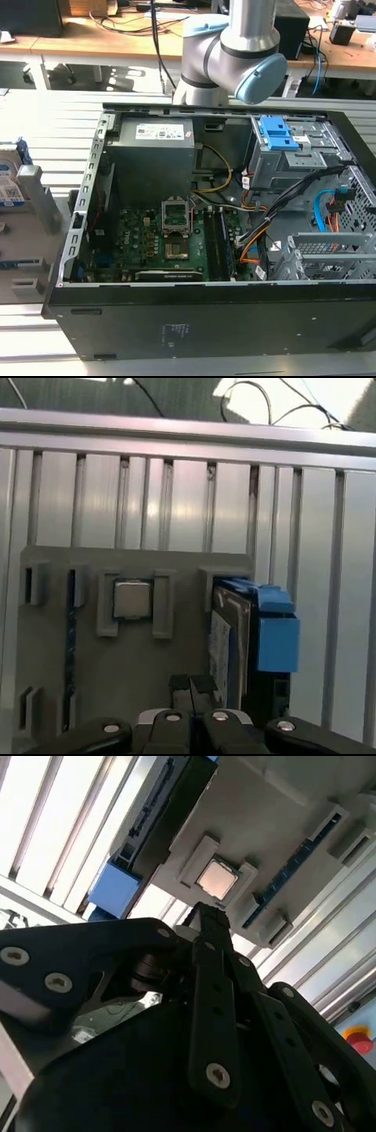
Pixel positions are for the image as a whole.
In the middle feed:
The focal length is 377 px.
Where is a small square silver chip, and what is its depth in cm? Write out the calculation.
Position in the image: (132, 597)
Edges: (132, 580), (132, 619)
Size in the image = 619 - 580 = 39 px
Actual size ≈ 3.3 cm
Depth = focal length * actual size / size in the image = 377 * 3.3 / 39 = 31.9 cm
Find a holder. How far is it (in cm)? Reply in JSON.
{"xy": [55, 680], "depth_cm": 32.7}
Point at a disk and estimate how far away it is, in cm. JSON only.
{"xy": [237, 634], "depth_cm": 20.5}
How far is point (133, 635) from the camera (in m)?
0.330
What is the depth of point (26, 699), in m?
0.312
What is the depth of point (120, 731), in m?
0.105
